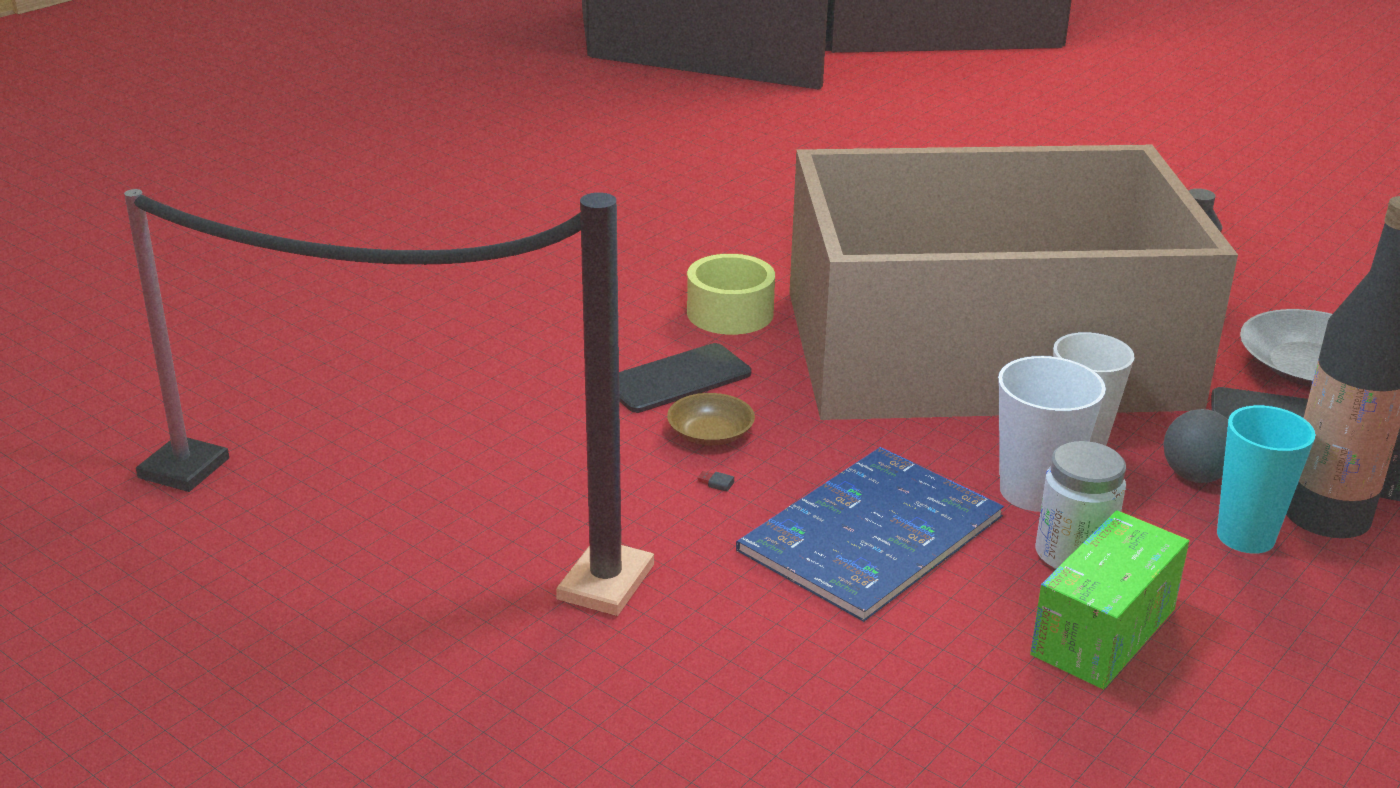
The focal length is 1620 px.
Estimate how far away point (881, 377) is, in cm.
153.8
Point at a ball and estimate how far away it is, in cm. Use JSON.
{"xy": [1197, 445], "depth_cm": 143.7}
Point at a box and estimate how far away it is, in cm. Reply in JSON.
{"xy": [1108, 598], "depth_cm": 121.7}
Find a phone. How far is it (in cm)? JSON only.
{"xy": [680, 377], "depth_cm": 160.7}
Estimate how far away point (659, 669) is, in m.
1.249
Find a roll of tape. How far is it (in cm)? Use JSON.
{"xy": [730, 304], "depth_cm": 168.0}
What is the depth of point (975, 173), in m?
1.704
